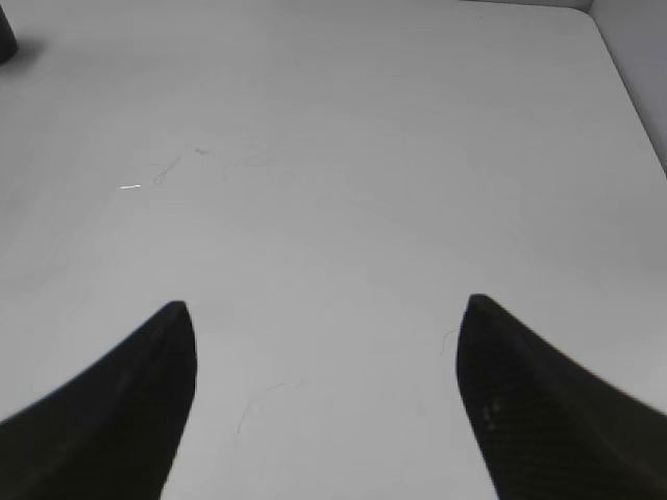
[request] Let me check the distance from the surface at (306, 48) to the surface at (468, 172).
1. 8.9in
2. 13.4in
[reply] 1
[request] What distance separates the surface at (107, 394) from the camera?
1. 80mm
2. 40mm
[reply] 1
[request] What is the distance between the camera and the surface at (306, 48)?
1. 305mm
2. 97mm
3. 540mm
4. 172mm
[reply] 3
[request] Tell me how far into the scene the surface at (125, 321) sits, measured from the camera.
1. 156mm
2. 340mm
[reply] 2
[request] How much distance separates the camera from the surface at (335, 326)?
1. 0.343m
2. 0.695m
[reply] 1
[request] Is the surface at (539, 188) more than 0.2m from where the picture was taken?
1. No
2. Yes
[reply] 2
